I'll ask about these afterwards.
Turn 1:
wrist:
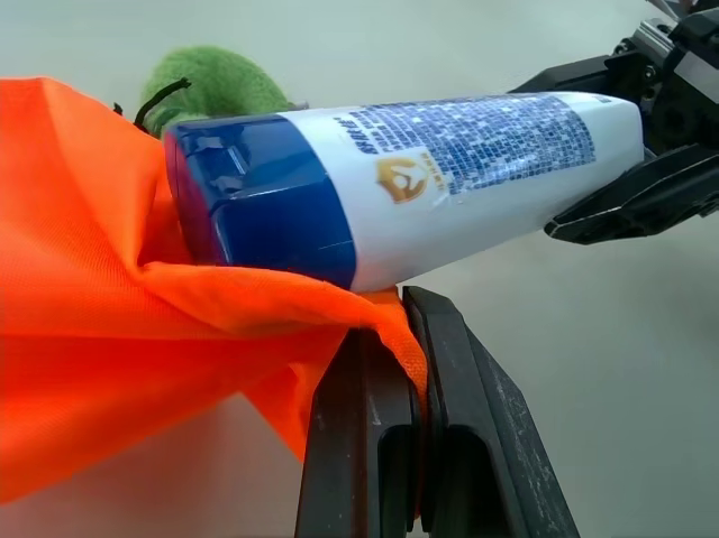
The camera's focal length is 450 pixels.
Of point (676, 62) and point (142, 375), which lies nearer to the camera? point (142, 375)
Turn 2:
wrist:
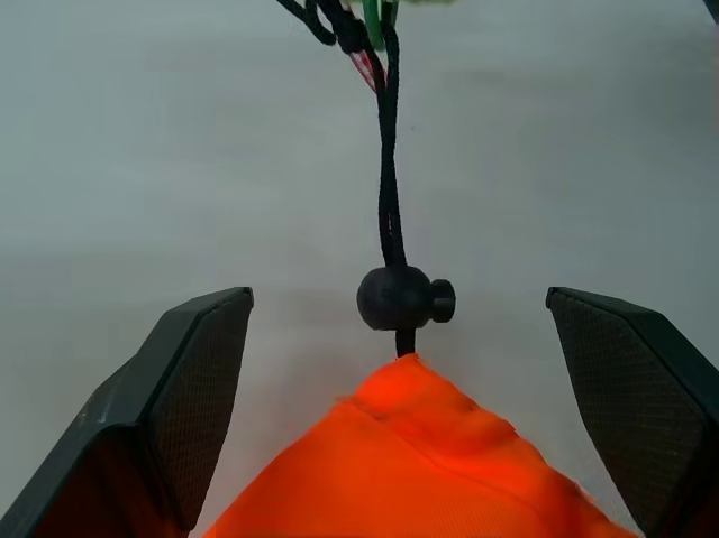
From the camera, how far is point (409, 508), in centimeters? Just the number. 8.5
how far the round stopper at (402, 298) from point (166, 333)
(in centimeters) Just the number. 4.8
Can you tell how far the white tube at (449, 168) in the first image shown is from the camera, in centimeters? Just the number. 9.2
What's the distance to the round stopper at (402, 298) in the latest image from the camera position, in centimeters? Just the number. 9.7
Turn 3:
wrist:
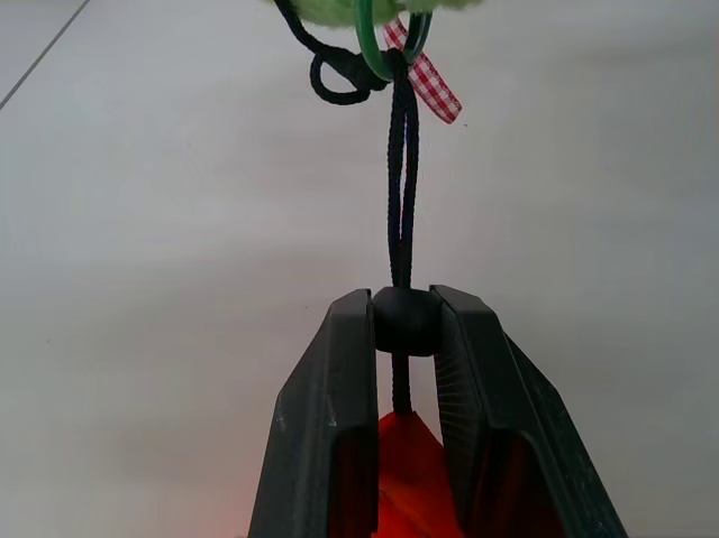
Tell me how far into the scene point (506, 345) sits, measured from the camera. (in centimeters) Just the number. 7.4
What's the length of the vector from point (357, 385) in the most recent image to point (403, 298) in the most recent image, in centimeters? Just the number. 3.2
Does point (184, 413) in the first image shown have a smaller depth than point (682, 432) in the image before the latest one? no
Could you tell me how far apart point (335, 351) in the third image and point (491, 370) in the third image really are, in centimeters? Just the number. 2.5
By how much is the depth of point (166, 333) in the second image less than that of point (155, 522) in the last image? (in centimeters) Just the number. 2.3
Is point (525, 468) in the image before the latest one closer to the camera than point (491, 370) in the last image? no
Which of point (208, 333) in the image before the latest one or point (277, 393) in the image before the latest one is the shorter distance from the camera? point (208, 333) in the image before the latest one
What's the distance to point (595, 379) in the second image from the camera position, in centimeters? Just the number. 8.5
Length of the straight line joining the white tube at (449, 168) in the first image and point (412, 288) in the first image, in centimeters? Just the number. 2.6
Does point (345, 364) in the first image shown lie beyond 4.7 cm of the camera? yes
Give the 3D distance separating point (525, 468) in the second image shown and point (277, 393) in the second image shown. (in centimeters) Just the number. 5.5
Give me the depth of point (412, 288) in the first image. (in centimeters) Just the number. 9.3
